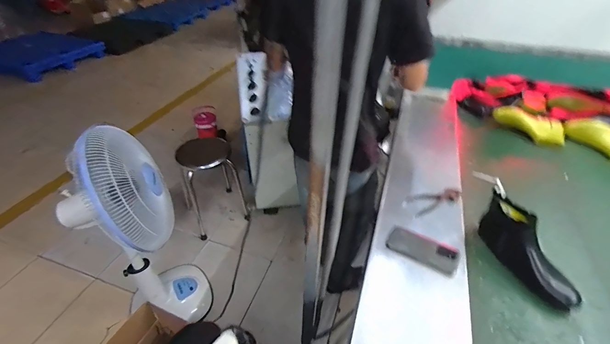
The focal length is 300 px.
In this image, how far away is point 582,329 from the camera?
25.81 inches

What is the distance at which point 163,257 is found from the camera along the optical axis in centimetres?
164.9

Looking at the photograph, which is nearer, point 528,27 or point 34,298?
point 528,27

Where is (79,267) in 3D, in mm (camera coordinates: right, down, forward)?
(-1193, 504, 1598)

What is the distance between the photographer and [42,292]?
4.970 ft

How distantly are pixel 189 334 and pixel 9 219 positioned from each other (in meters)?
1.891

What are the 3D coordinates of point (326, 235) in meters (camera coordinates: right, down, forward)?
(0.045, 0.135, 0.639)

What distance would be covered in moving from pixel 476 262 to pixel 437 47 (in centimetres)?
120.5

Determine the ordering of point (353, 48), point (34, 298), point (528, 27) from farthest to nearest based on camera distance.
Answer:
point (34, 298) → point (528, 27) → point (353, 48)

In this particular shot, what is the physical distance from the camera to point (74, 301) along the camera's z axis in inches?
57.70

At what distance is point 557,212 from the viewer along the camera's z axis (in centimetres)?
94.1

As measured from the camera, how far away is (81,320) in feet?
4.581

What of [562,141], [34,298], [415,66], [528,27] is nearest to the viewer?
[415,66]

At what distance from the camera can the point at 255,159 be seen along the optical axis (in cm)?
162.1

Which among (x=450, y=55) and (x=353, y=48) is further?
(x=450, y=55)

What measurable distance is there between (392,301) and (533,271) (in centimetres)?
35.0

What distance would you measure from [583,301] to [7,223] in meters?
2.587

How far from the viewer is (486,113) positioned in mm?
1302

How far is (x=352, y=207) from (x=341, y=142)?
0.763 m

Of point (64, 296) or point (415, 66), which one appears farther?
point (64, 296)

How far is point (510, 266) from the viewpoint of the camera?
2.516 ft

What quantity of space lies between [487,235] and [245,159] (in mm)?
1176

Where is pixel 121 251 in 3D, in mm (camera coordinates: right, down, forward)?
(-993, 431, 1634)
